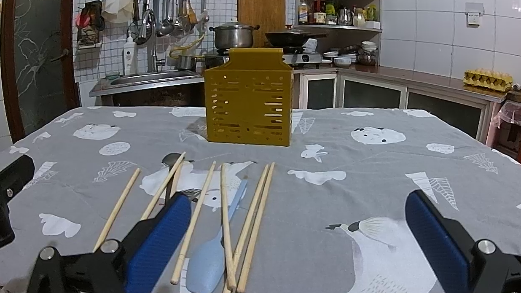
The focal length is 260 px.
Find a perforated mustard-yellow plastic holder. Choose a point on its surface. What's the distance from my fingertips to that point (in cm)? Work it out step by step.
Where the fingertips would meet: pixel (299, 187), depth ~ 12.9 cm
Perforated mustard-yellow plastic holder: pixel (248, 92), depth ~ 43.1 cm
Ahead = object depth - fingertip depth = 43.1 - 12.9 = 30.2 cm
Right of the fingertips ~ -8.3 cm
Down from the fingertips ~ -7.5 cm
Straight-line distance = sqrt(ahead**2 + right**2 + down**2) = sqrt(30.2**2 + (-8.3)**2 + (-7.5)**2) = 32.2 cm
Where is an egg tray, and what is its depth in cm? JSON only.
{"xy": [489, 79], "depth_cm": 119.6}
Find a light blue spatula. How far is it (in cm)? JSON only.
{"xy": [205, 264], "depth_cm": 18.5}
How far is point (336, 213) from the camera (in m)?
0.268
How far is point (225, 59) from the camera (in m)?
1.351
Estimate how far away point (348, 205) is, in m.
0.283
